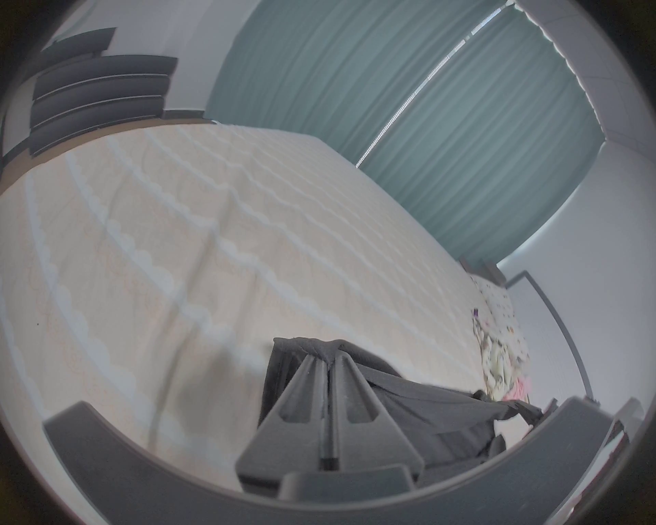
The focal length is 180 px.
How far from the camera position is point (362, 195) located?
24.40 inches

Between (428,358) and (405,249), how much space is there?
34.2 cm

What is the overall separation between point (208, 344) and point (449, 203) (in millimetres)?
1734

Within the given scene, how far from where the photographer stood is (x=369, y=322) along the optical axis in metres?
0.22

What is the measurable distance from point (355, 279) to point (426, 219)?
1.49 m

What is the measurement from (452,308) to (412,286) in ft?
0.76

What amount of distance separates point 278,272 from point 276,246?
0.04 metres

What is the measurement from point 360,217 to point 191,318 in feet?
1.39

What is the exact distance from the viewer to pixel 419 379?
208mm

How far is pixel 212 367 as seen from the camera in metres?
0.10

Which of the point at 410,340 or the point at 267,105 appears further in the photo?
the point at 267,105

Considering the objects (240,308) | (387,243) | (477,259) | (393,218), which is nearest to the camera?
(240,308)

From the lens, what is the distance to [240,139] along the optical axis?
353mm

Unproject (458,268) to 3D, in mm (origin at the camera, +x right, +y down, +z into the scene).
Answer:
(925, 41, 1075)

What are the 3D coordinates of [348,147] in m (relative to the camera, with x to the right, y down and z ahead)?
(0.170, -0.918, 1.254)

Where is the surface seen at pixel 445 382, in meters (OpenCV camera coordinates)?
(0.206, 0.209, 0.238)

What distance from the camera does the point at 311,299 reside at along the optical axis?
19.0 cm

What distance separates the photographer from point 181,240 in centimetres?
13.8

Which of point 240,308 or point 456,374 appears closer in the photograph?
point 240,308

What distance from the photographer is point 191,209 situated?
165 millimetres

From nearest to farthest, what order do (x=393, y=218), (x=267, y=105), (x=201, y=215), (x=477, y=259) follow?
(x=201, y=215) → (x=393, y=218) → (x=267, y=105) → (x=477, y=259)

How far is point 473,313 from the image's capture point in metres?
0.62

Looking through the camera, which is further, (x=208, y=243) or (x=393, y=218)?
(x=393, y=218)
